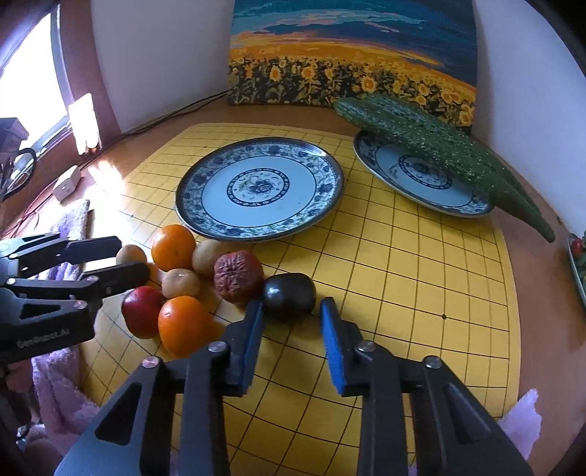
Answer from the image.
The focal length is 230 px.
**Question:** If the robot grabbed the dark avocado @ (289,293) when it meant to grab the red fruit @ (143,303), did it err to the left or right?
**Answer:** right

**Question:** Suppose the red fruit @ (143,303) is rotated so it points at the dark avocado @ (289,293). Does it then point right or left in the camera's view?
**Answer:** right

